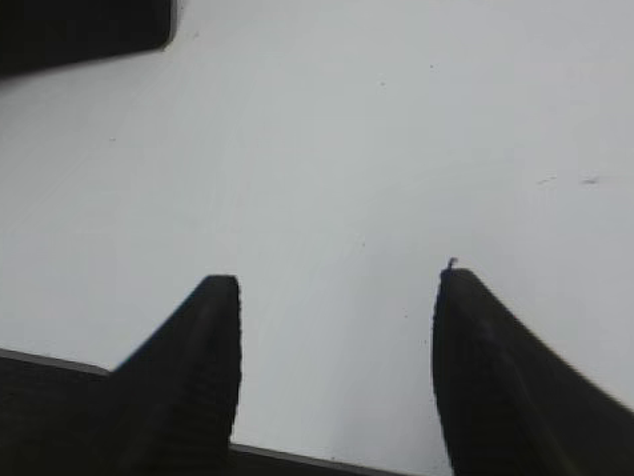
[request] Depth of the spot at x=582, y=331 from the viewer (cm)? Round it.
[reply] approx. 33 cm
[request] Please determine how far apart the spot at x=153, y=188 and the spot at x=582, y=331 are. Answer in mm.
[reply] approx. 248 mm
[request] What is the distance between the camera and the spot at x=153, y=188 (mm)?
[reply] approx. 386 mm
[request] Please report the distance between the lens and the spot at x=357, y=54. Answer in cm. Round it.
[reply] approx. 43 cm
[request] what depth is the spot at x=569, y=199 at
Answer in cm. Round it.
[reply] approx. 37 cm
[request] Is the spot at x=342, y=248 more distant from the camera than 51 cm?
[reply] no
